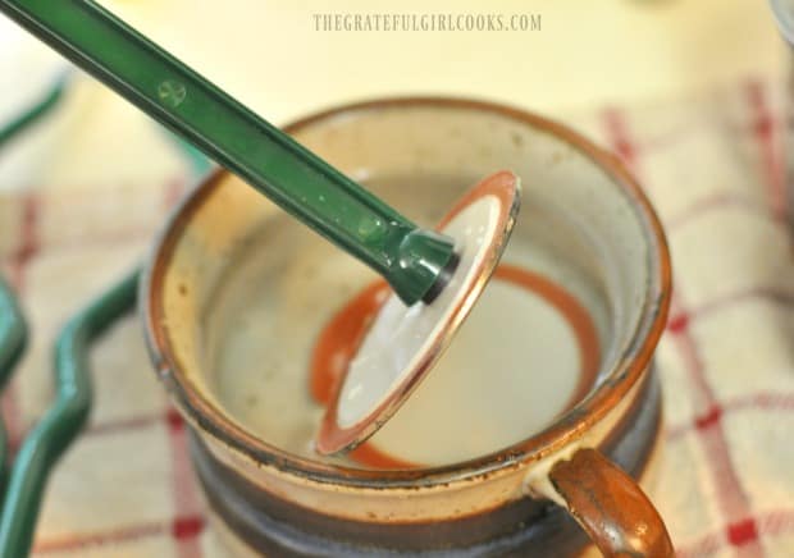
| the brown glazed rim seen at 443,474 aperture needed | 10.5cm |
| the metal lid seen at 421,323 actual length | 6.9cm |
